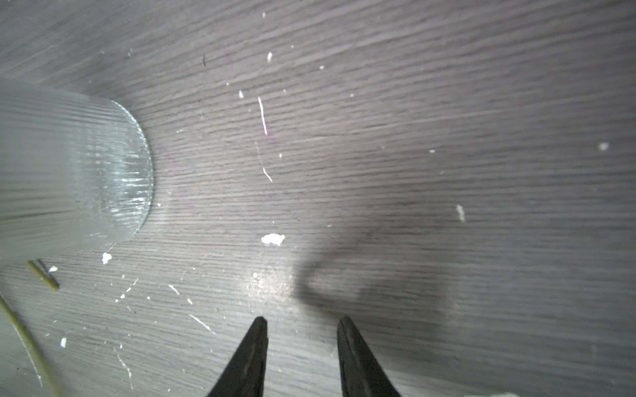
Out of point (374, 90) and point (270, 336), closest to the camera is point (374, 90).
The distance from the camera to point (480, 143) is 3.1 inches.
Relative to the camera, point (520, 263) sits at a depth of 3.1 inches.
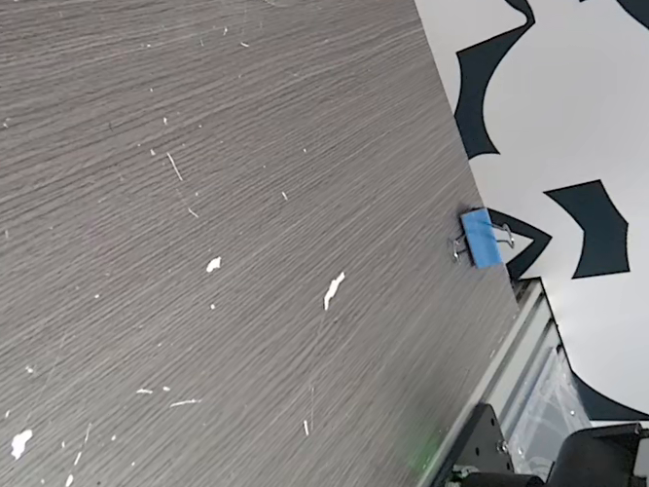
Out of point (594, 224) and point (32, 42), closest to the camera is point (32, 42).
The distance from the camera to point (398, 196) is 21.8 inches.
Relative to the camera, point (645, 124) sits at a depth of 25.6 inches.
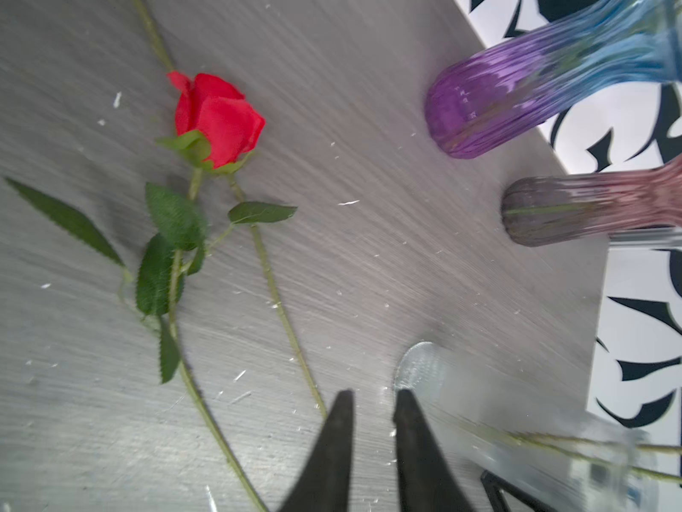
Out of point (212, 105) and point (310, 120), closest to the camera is point (212, 105).
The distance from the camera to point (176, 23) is 8.7 inches.
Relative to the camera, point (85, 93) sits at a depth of 7.9 inches.
